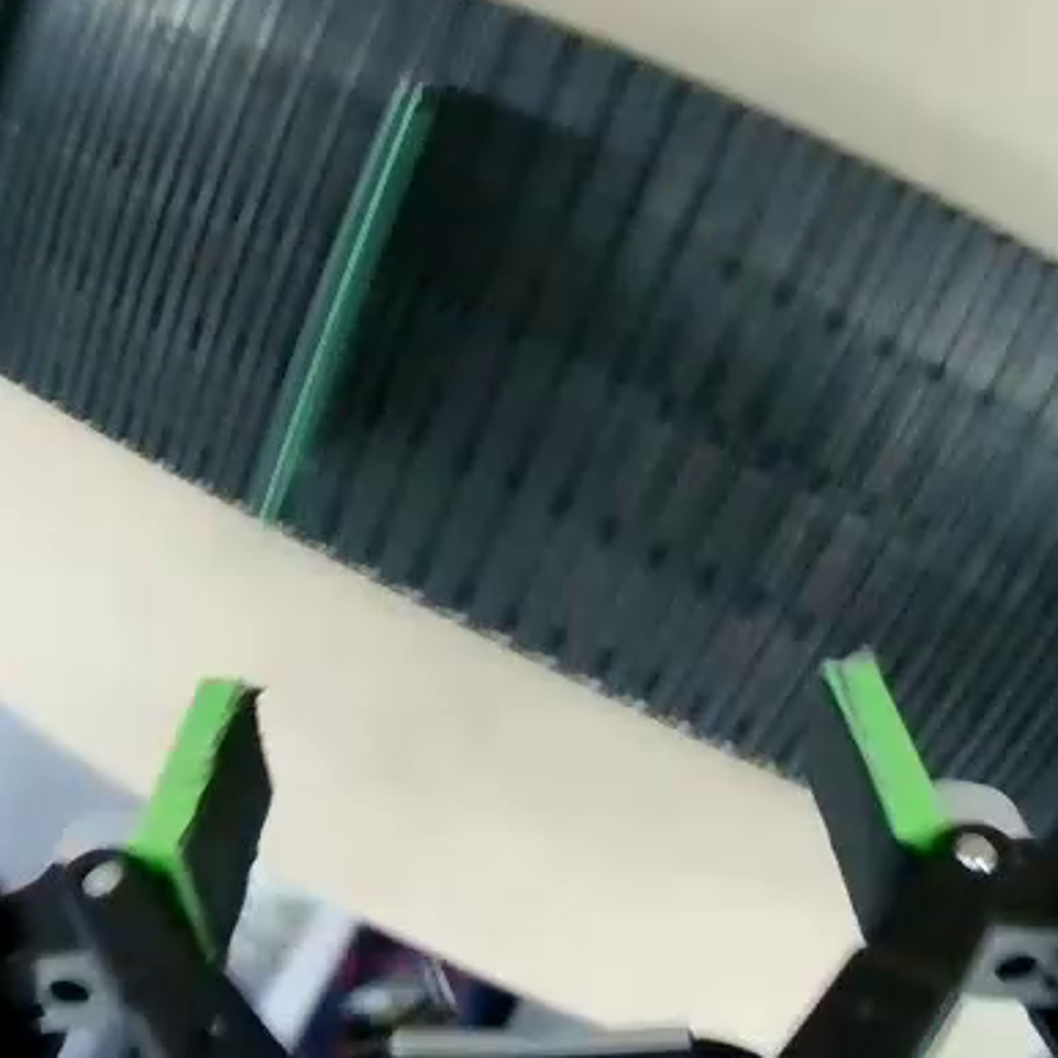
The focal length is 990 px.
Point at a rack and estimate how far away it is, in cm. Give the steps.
Position in the image: (820, 486)
Edges: (477, 626), (728, 102)
Size in the image = sqrt((728 - 477)^2 + (626 - 102)^2) = 581 px
Physical size ≈ 17.2 cm
Distance from the camera = focal length * physical size / size in the image = 990 * 17.2 / 581 = 29.3 cm
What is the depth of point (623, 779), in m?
0.32
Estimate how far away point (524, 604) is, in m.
0.30
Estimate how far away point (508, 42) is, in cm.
26.2
